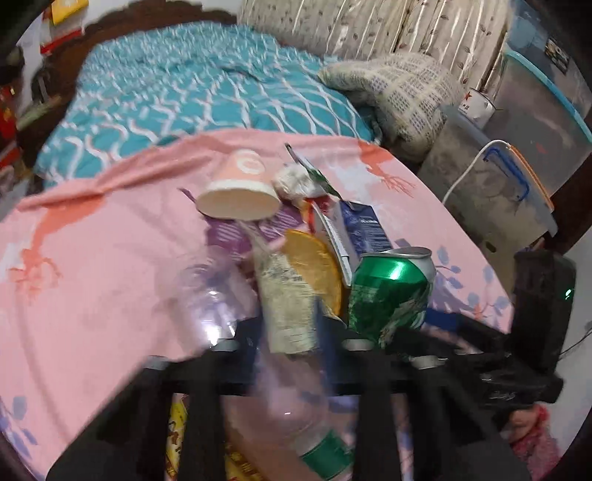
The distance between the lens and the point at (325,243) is 17.4 cm.
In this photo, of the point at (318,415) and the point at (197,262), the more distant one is the point at (197,262).
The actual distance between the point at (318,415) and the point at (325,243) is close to 14.1 cm.
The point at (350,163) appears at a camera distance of 39.5 cm.
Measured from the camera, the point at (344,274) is 15.5 cm away.
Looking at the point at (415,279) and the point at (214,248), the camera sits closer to the point at (415,279).
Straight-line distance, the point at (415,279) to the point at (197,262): 18.3 cm.
